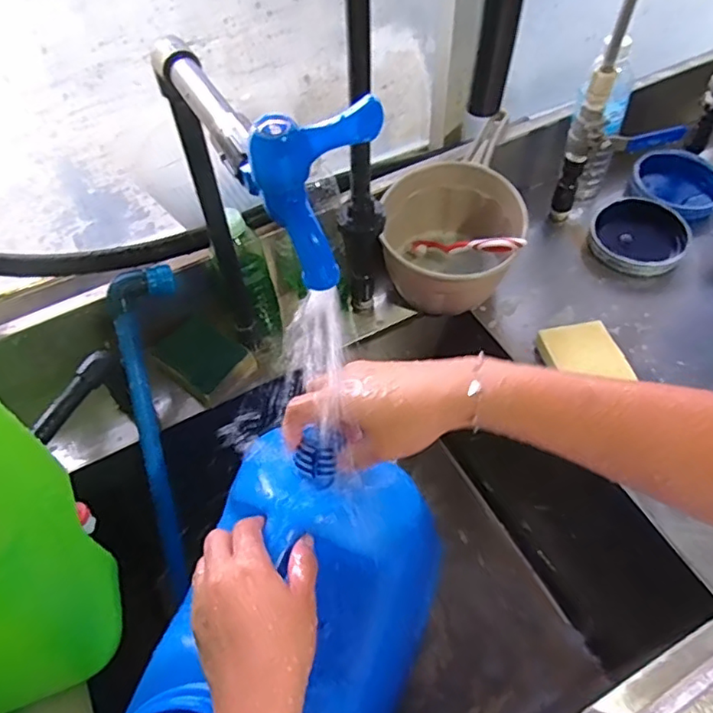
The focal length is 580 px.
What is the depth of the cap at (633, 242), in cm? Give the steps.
Opposite edges: (587, 237), (691, 237)
Actual size ~ 13.8 cm
Size in pixels = 691 - 587 = 104 px
Distance from the camera = focal length * actual size / size in pixels = 580 * 13.8 / 104 = 77.0 cm
